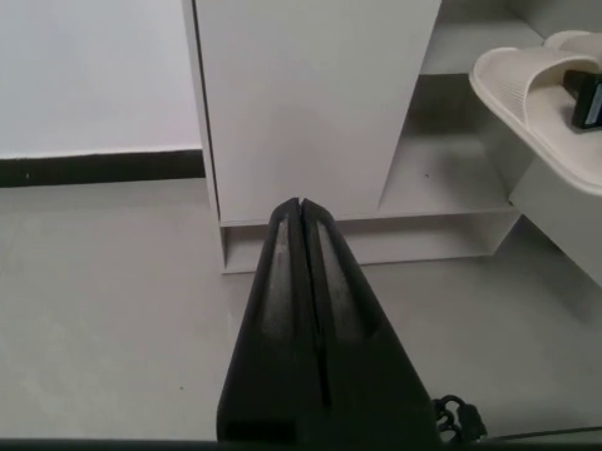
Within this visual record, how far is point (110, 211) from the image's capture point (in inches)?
27.54

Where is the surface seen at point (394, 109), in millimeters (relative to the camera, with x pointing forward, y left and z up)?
(463, -101, 128)

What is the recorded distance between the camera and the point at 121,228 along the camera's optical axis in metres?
0.682

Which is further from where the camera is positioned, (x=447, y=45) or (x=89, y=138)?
(x=89, y=138)

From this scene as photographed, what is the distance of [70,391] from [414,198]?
0.551 meters

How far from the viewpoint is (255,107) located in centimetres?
42.7

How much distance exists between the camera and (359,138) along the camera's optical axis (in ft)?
1.588

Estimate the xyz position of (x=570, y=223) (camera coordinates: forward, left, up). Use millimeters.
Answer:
(534, -331, 2)

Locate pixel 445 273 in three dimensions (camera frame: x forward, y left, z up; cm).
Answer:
(70.4, -23.8, -8.1)

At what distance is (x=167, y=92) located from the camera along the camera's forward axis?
64.4 cm

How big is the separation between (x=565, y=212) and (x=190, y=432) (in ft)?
1.797

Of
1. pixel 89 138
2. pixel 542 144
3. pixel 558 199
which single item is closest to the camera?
pixel 542 144

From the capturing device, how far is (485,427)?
54.6 centimetres

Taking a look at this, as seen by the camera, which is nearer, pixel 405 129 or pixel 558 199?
pixel 558 199

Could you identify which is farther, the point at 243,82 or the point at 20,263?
the point at 20,263

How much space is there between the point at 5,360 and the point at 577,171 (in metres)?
0.694

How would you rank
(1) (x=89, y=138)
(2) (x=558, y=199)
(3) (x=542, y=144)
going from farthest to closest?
1. (1) (x=89, y=138)
2. (2) (x=558, y=199)
3. (3) (x=542, y=144)

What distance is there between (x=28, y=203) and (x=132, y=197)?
0.609 feet

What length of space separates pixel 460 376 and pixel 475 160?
0.328 metres

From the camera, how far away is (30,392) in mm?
511

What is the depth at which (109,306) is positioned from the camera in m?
0.596

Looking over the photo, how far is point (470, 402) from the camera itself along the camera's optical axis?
56.5 cm

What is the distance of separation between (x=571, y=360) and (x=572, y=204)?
25.2 centimetres
